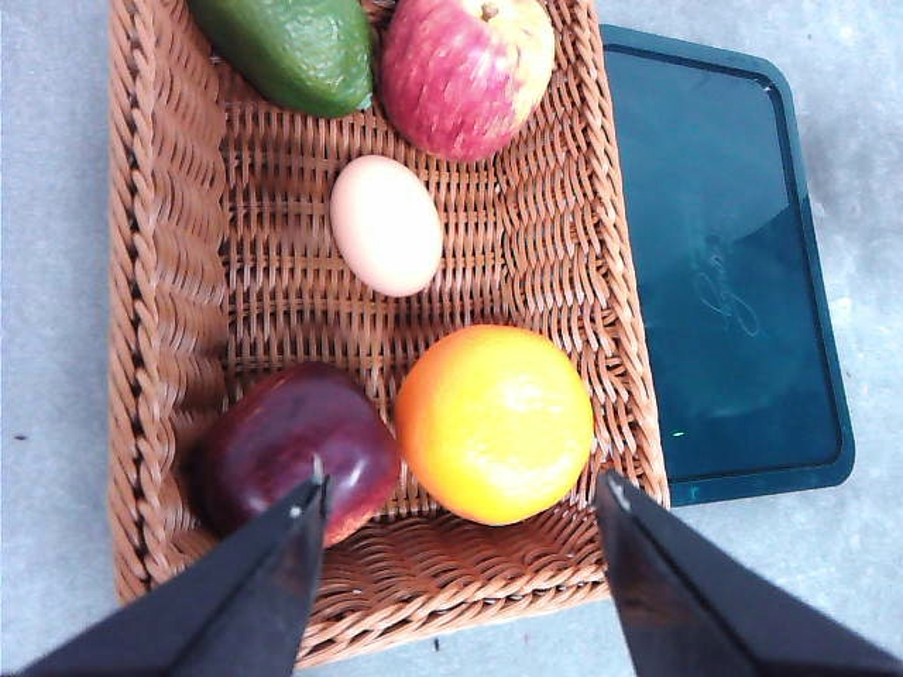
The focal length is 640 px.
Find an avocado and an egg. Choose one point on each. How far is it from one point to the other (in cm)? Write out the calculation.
Avocado: pixel (302, 50), depth ≈ 24.6 cm
Egg: pixel (387, 229), depth ≈ 25.1 cm
Gap in the image plane ≈ 7.4 cm
Depth gap = 25.1 − 24.6 = 0.5 cm
Straight-line distance = √(gap in the image plane² + depth gap²) = √(7.4² + 0.5²) = 7.4 cm
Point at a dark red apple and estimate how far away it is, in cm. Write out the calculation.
Pixel: (305, 412)
Opposite edges: (220, 530), (370, 402)
Span in the image = √((370 − 220)² + (530 − 402)²) = 197 px
True span ≈ 6.3 cm
Depth = focal length × true span / span in the image = 640 × 6.3 / 197 = 20.5 cm
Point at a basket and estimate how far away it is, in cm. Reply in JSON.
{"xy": [233, 288], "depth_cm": 26.3}
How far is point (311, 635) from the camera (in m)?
0.197
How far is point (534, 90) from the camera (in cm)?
26.8
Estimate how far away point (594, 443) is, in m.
0.275
